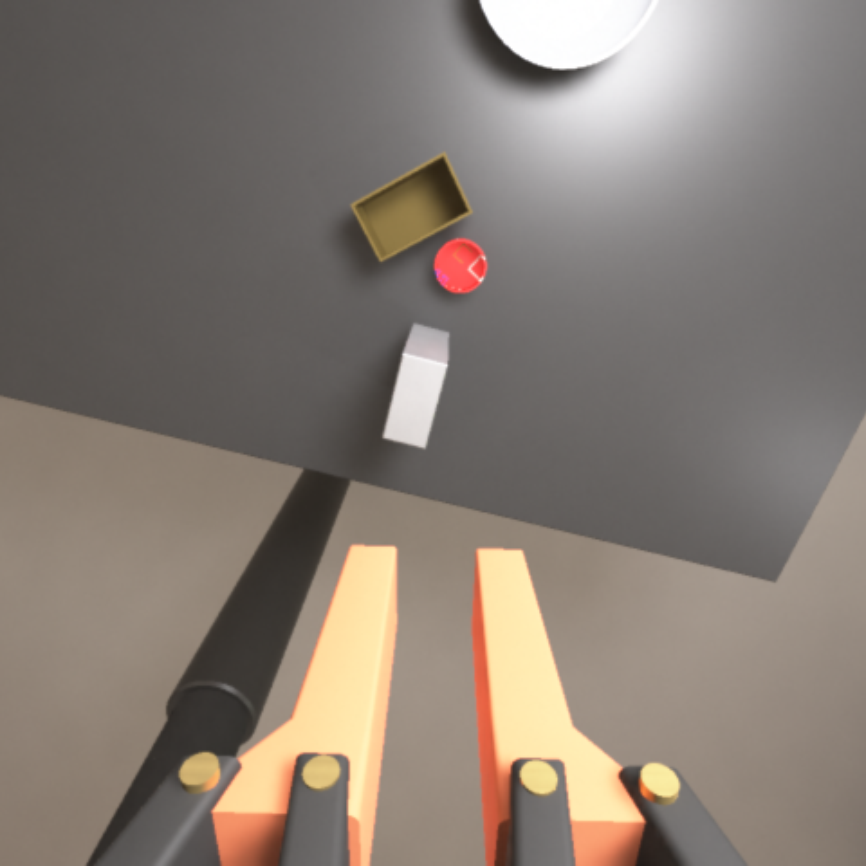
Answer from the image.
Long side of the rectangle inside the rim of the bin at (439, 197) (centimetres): 6.8
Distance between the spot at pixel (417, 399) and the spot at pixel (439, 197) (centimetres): 16.3
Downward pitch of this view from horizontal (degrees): 70
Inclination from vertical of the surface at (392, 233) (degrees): 90
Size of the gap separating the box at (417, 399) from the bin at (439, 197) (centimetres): 5.3
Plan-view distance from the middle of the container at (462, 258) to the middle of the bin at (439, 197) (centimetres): 5.2
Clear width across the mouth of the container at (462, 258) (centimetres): 3.5
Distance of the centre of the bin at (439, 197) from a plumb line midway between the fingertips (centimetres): 8.4
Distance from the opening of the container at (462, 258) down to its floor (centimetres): 1.2
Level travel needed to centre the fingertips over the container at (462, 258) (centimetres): 4.1
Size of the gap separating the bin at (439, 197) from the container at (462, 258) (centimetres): 1.1
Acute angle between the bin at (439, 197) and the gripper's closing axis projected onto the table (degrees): 28
